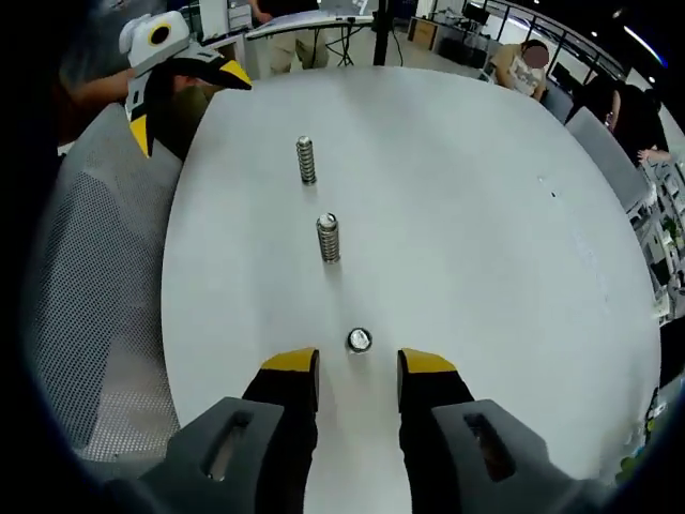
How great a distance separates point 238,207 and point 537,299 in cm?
36.0

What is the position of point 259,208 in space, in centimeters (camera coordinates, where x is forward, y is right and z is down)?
(22.8, -10.0, -4.9)

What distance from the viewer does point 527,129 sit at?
397mm

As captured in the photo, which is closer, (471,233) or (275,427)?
(275,427)

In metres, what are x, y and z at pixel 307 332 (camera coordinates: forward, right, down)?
(0.175, -0.036, 0.065)

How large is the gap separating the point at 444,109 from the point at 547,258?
1.102 feet

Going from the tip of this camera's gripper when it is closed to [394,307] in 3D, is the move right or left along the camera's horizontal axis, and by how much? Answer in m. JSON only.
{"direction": "right", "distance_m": 0.032}

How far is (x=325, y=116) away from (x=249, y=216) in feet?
0.70

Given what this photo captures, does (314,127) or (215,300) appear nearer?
(215,300)

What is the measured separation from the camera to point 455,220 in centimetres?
23.3

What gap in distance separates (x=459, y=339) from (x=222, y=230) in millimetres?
259

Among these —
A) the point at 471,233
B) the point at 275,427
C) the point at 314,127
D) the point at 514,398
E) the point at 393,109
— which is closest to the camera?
the point at 275,427

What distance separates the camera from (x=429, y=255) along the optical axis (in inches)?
8.33

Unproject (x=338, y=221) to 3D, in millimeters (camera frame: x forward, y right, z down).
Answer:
(224, -13, -32)

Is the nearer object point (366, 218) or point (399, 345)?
point (399, 345)

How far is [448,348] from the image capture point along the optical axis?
6.76 inches

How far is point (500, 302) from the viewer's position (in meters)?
0.19

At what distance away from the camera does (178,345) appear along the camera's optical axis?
0.513ft

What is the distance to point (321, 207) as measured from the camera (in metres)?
0.23

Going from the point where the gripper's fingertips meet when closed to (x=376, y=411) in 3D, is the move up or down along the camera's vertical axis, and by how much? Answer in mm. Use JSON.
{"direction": "down", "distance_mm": 63}

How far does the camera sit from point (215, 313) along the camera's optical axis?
0.17 metres

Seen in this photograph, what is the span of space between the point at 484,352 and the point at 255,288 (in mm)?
218

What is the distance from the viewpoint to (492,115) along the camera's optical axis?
0.39 meters

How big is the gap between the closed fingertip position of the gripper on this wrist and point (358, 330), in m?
0.05

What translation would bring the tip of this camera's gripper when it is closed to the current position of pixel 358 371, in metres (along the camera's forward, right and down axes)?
(0.037, 0.001, 0.031)

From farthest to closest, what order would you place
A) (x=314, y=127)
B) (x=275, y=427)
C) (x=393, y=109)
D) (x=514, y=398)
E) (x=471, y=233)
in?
(x=393, y=109) → (x=314, y=127) → (x=471, y=233) → (x=514, y=398) → (x=275, y=427)

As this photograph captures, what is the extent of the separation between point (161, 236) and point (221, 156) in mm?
141
